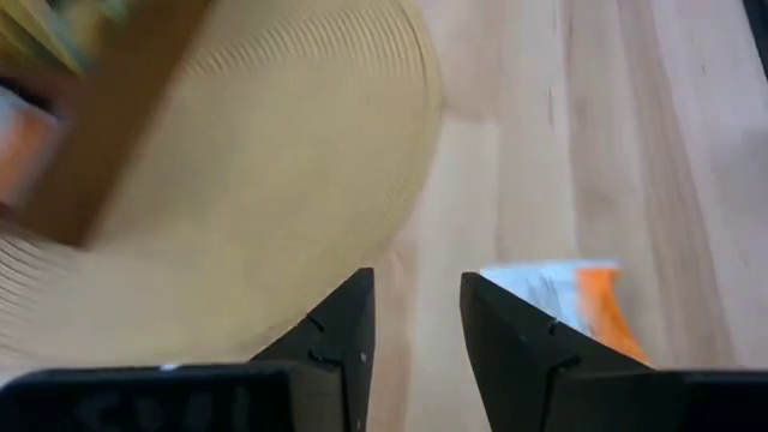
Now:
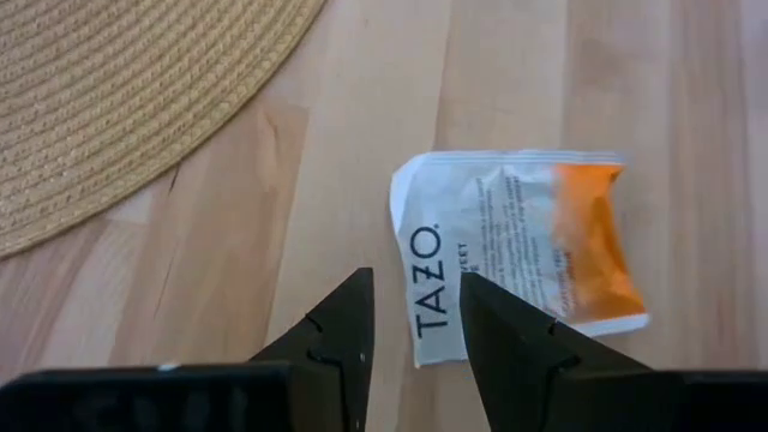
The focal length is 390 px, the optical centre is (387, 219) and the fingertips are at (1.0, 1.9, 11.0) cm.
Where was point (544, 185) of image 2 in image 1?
[568, 283]
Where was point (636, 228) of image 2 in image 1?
[637, 313]
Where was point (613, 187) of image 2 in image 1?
[616, 282]
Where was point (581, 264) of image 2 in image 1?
[600, 334]
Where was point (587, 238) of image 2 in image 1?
[601, 317]
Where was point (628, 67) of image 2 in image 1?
[615, 201]
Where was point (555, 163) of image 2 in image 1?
[574, 268]
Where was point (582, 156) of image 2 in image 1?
[591, 262]
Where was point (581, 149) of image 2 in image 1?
[591, 258]
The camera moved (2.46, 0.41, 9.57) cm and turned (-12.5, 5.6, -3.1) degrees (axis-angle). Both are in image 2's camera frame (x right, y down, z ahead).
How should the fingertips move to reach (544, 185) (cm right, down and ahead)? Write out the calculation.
Same point in image 1: (568, 283)
Lens distortion: small, but the shift is too small to rely on once the turn is undone
Depth: about 14.2 cm
Right of the camera = (x - centre x) * depth / focal length = (544 - 387) * 14.2 / 390 = 5.7 cm
Down from the camera = (y - centre y) * depth / focal length = (185 - 219) * 14.2 / 390 = -1.2 cm
From the fingertips = (right, down, depth) - fingertips = (5.7, -1.2, 14.2) - (1.0, 1.9, 11.0) = (4.7, -3.1, 3.2) cm
Would closing now pinch that exact spot? no
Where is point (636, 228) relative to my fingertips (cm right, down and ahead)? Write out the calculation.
Same point in image 1: (637, 313)
Lens distortion: small
Without the rotation = (637, 313) rotated by (12.5, -5.6, 3.1) degrees = (577, 235)
Shift in x = 577 - 636 = -59 px
Pixels from centre = 577 - 387 = 190 px
Depth = (focal length * move right - pixels from centre * move ahead) / shift = (390 * 2.46 - 190 * 9.57) / (-59) = (959.4 - 1818.3) / (-59) = -858.9 / (-59) = 14.6 cm
Right of the camera = (x - centre x) * depth / focal length = (636 - 387) * 14.6 / 390 = 9.3 cm
Down from the camera = (y - centre y) * depth / focal length = (228 - 219) * 14.6 / 390 = 0.3 cm
From the fingertips = (right, down, depth) - fingertips = (9.3, 0.3, 14.6) - (1.0, 1.9, 11.0) = (8.3, -1.6, 3.6) cm
Would closing now pinch that exact spot? no
